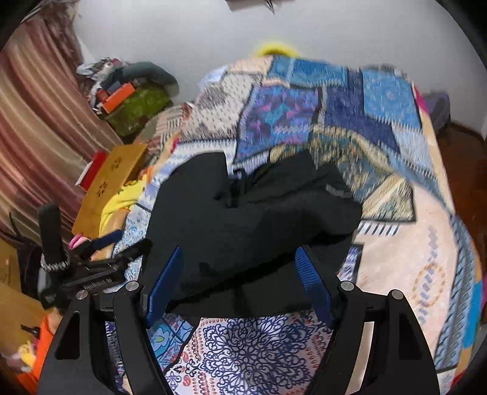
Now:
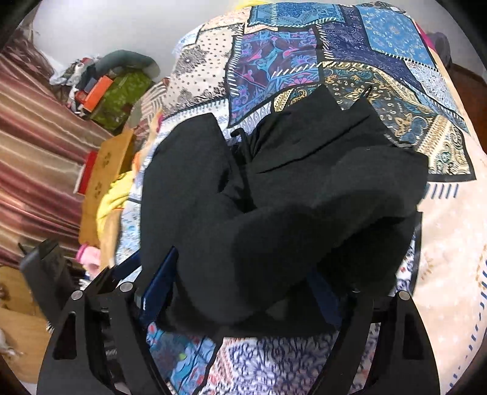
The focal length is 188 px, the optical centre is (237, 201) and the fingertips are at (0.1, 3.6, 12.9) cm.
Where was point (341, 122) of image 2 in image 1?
[310, 175]
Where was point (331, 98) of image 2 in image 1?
[309, 158]
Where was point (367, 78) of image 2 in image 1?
[343, 145]
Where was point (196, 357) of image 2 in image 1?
[173, 338]
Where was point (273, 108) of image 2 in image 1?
[269, 159]
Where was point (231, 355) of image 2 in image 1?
[204, 333]
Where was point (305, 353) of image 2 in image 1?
[263, 333]
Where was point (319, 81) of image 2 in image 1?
[306, 144]
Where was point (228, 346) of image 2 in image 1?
[203, 326]
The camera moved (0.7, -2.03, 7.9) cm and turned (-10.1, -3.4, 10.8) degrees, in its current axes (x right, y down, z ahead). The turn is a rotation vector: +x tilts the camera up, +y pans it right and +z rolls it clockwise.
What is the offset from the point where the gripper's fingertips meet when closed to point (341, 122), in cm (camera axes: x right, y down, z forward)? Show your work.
In image 1: (310, 175)
Lens distortion: too large to triangulate
Estimated depth ≈ 13.7 cm
Right of the camera ≈ 9.1 cm
Down from the camera ≈ -6.9 cm
Offset = (right, down, depth) - fingertips = (9.1, -6.9, 13.7) - (0.1, 3.6, 12.9) = (9.0, -10.5, 0.8) cm
Is that point where the fingertips would close? no
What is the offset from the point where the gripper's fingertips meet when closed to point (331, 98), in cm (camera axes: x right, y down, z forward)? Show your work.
In image 1: (309, 158)
Lens distortion: too large to triangulate
Estimated depth ≈ 15.2 cm
Right of the camera ≈ 9.5 cm
Down from the camera ≈ -10.4 cm
Offset = (right, down, depth) - fingertips = (9.5, -10.4, 15.2) - (0.1, 3.6, 12.9) = (9.4, -14.0, 2.3) cm
Is that point where the fingertips would close? no
